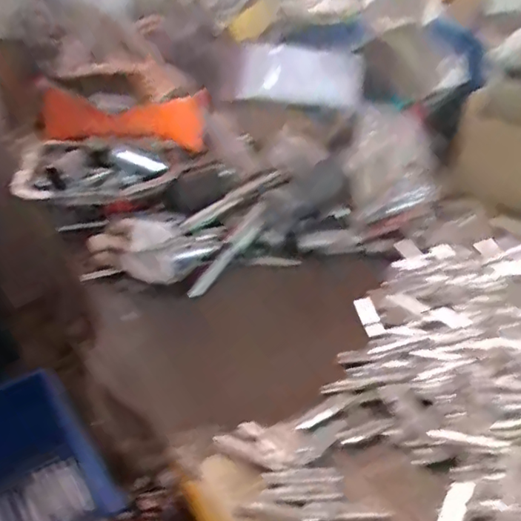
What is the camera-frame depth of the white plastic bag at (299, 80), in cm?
73.3
